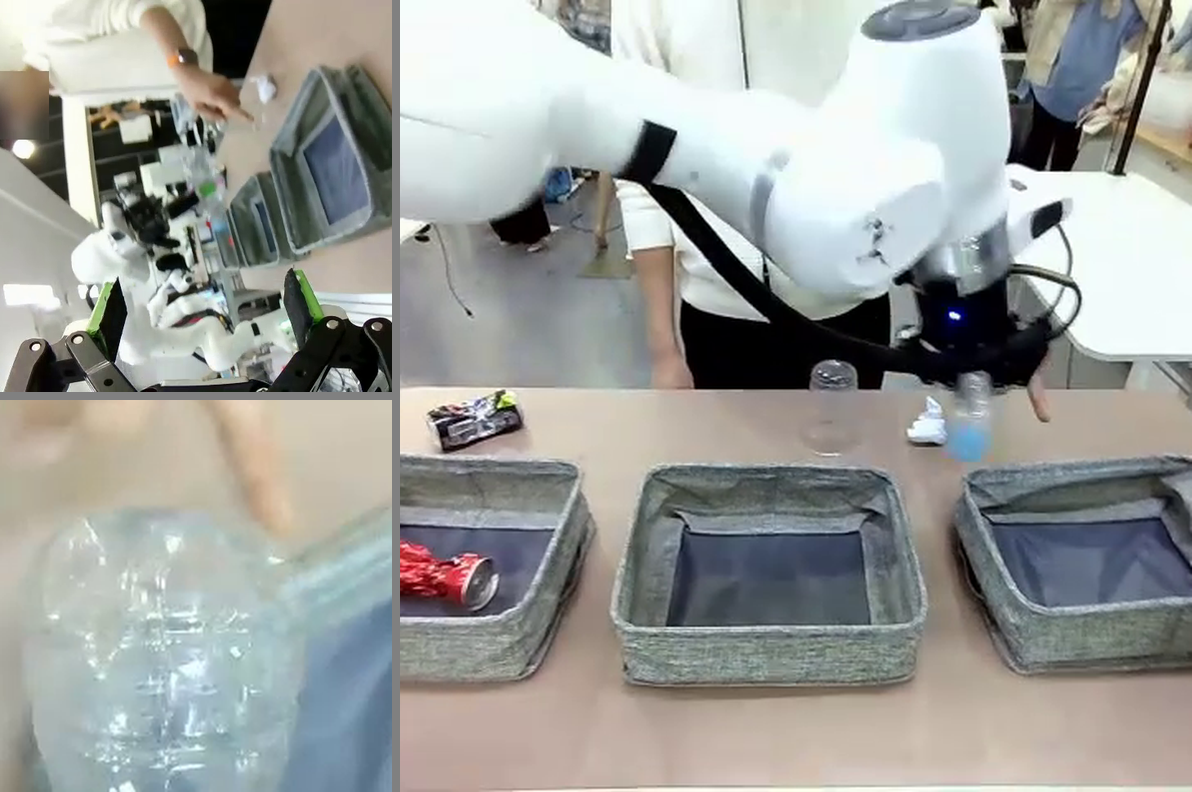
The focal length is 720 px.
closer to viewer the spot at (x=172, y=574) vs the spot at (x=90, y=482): The spot at (x=172, y=574).
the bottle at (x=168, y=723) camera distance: 10 centimeters.
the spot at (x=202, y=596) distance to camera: 11 centimeters.
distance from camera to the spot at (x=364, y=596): 38 centimeters.
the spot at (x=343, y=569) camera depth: 32 centimeters.
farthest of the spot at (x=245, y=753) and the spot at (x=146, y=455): The spot at (x=146, y=455).
